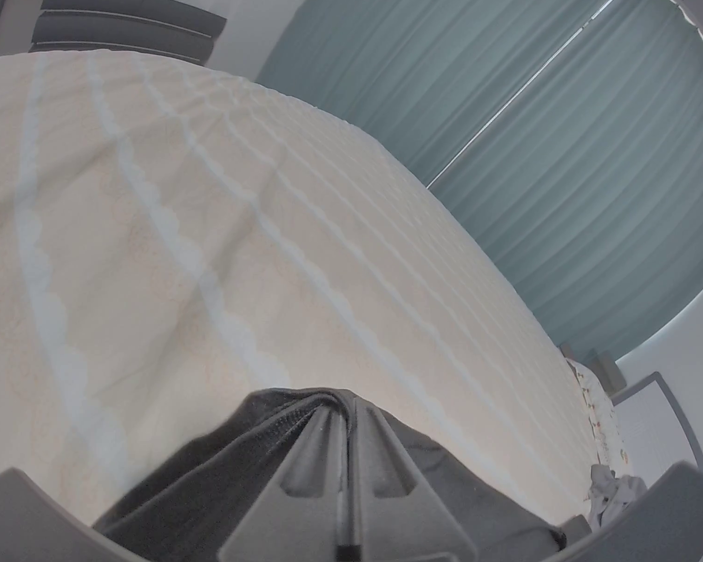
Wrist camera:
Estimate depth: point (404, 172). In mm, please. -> About 853 millimeters.
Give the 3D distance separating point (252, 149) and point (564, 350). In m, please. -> Estimated: 1.852 meters.
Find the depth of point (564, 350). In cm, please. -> It's about 119.7 centimeters away.
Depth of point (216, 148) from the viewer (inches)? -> Close to 8.0 inches.
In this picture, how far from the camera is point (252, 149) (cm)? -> I'd say 24.7 centimeters.
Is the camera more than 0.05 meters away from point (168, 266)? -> Yes.
